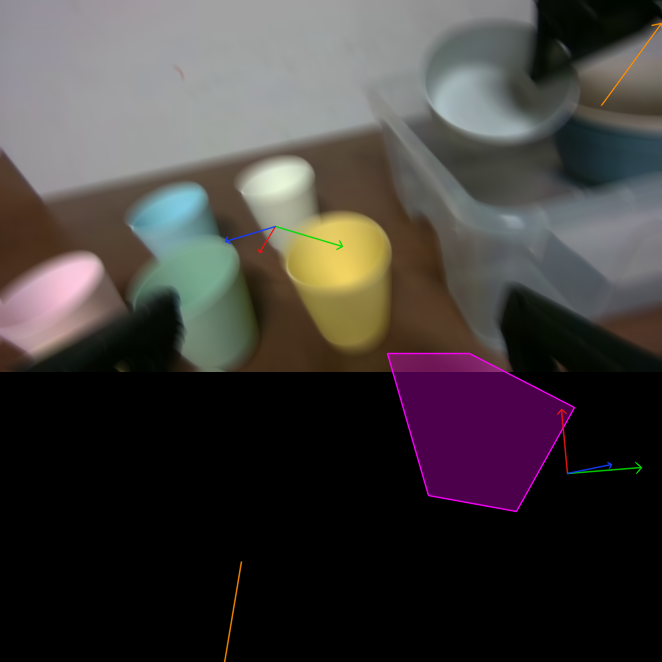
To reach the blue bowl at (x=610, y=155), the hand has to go right.
